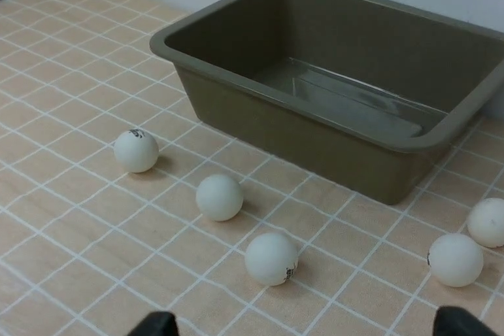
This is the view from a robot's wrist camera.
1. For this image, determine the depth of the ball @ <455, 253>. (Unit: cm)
42.9
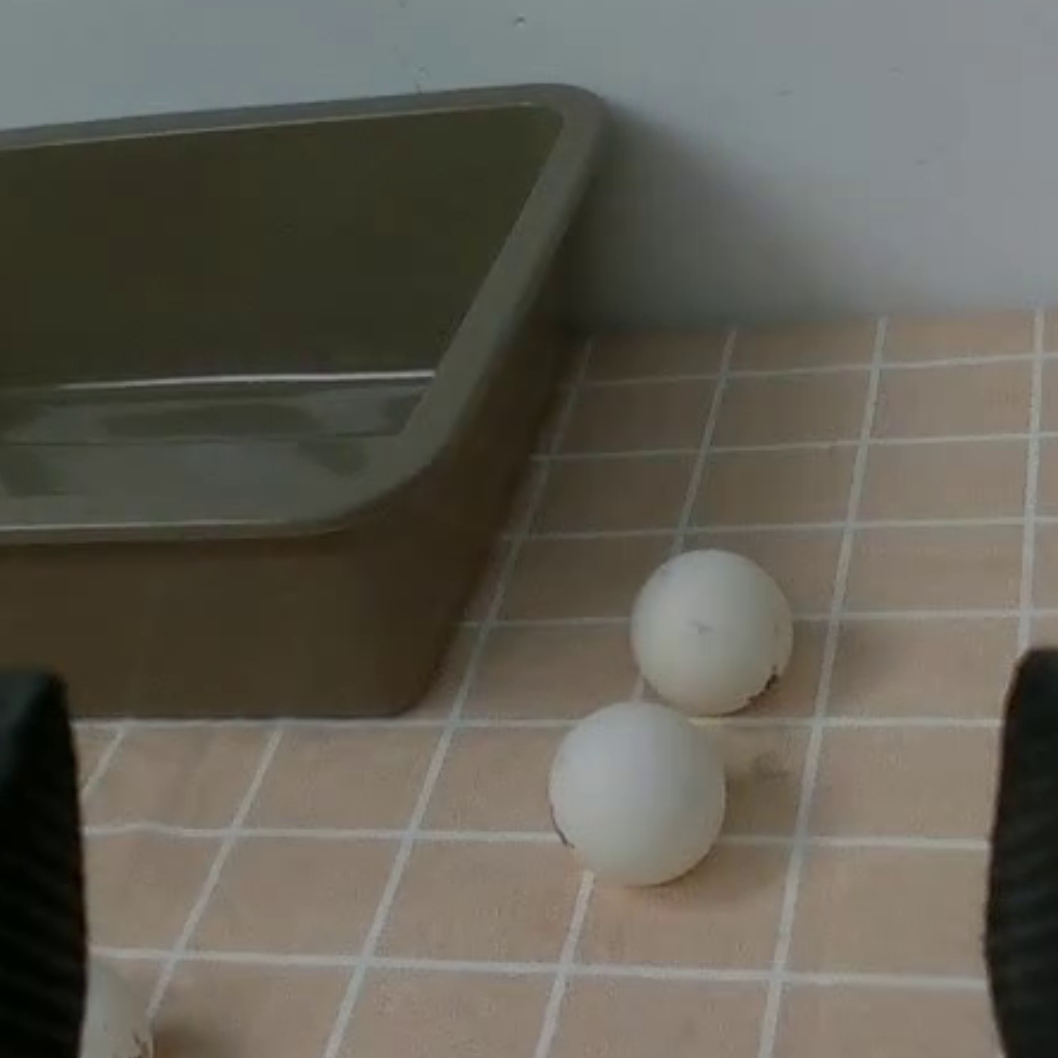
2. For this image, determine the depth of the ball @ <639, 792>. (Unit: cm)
47.3
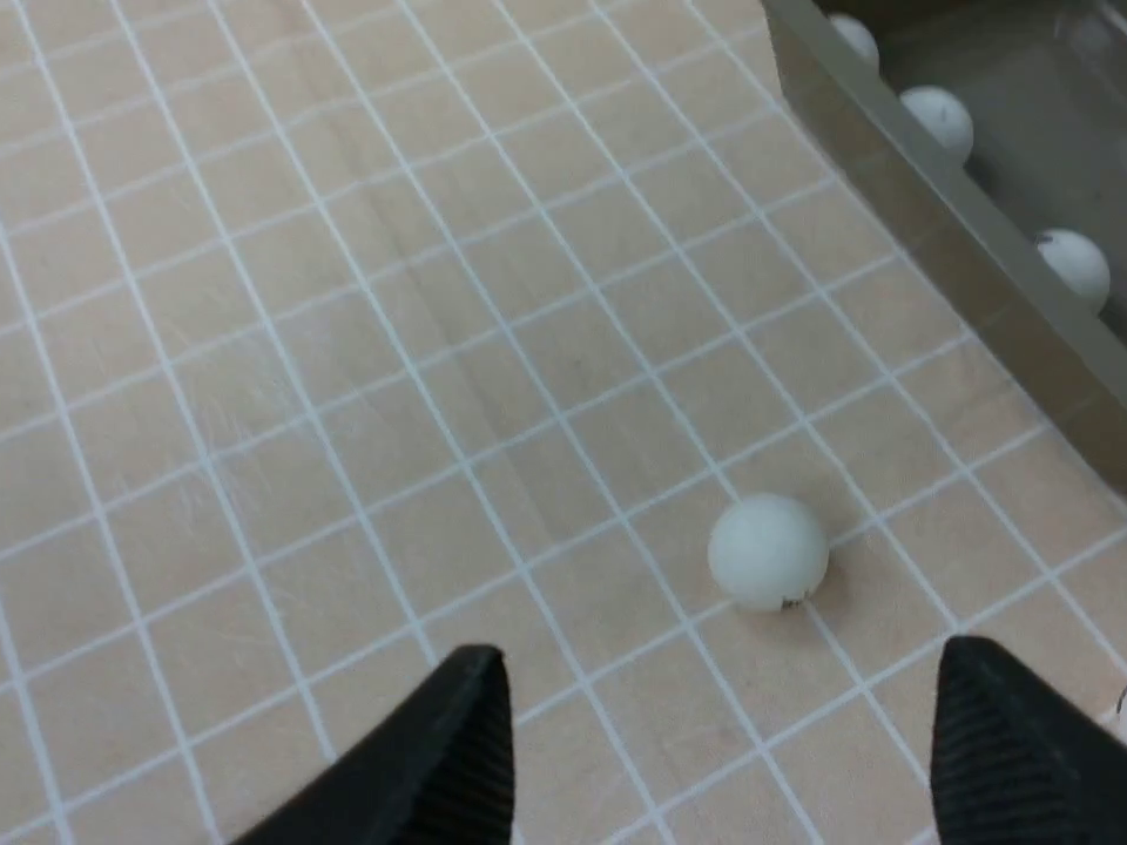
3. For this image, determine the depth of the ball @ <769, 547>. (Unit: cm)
33.8
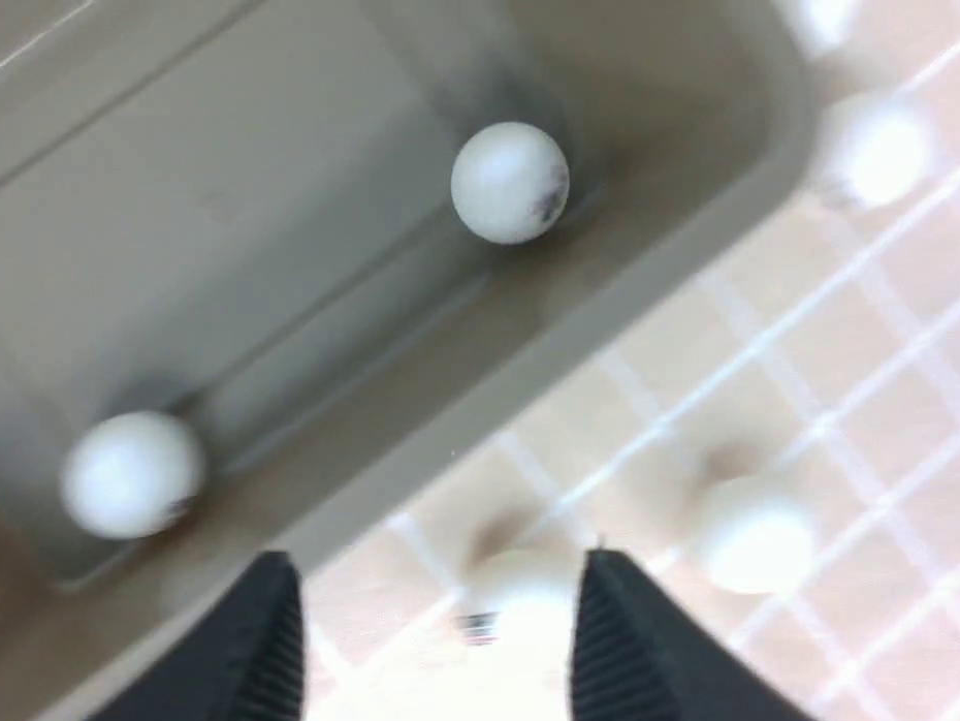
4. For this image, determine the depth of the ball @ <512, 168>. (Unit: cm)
30.3
